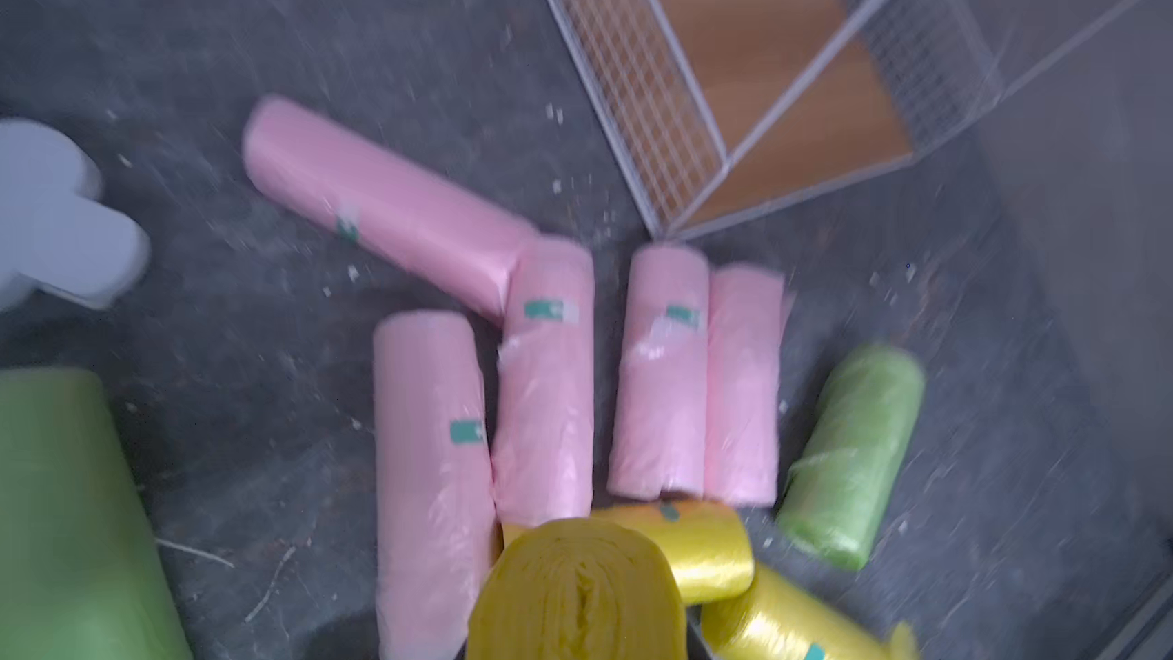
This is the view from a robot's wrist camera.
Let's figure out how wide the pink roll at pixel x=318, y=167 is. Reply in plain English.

It's about 0.044 m across.

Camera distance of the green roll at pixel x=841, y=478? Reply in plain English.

I'd estimate 0.274 m.

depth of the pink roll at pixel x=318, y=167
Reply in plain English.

Its depth is about 0.214 m.

